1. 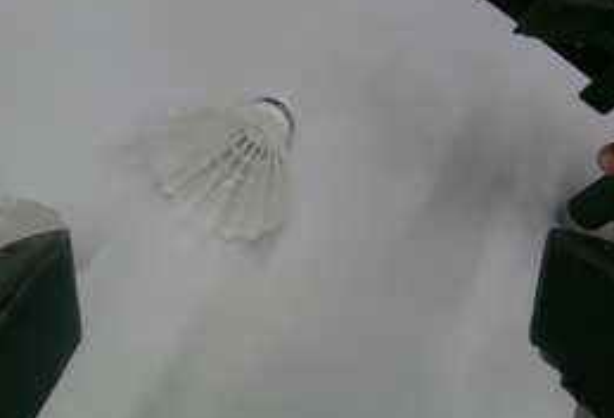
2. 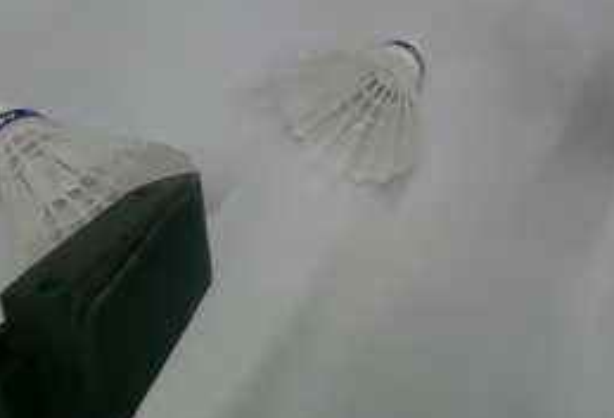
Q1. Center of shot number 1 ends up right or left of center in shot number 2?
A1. right

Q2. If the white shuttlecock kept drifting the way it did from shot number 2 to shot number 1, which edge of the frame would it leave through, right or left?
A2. left

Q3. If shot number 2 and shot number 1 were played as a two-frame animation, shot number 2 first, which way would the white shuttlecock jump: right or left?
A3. left

